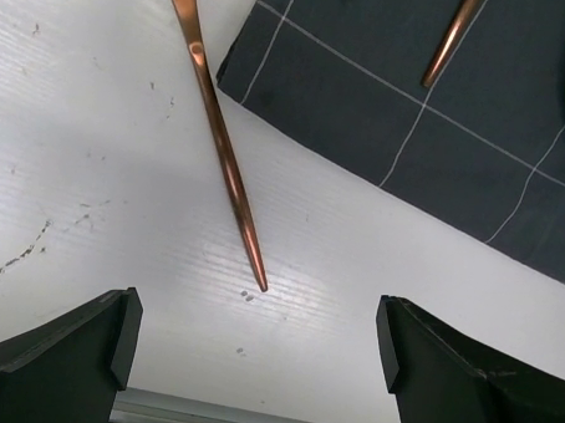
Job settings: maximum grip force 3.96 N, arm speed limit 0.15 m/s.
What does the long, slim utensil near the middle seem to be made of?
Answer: It seems to be made of shiny copper-coloured metal.
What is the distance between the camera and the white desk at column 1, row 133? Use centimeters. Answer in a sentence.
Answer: The white desk at column 1, row 133 lies at roughly 22 centimeters from the camera.
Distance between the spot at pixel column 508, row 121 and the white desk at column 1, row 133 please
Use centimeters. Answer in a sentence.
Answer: The distance from the spot at pixel column 508, row 121 to the white desk at column 1, row 133 is 27 centimeters.
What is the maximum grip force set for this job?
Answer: The maximum grip force is 3.96 N.
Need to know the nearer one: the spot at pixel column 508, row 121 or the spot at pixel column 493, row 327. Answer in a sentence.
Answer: Comparing the spot at pixel column 508, row 121 and the spot at pixel column 493, row 327, the smaller distance from the camera belongs to the spot at pixel column 508, row 121.
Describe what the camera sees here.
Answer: A worn white surface with dark scuffs and chips holds a slim copper-coloured utensil that tapers to a rounded tip. A dark cloth with thin pale lines lies at the upper right, with the end of another copper-coloured piece over it. Two black gripper fingers reach in from the lower corners.
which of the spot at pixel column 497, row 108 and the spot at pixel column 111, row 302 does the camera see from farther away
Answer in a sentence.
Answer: In terms of distance to the camera, between the spot at pixel column 497, row 108 and the spot at pixel column 111, row 302 the larger belongs to the spot at pixel column 497, row 108.
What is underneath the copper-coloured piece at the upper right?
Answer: The dark cloth with thin pale lines is underneath it.
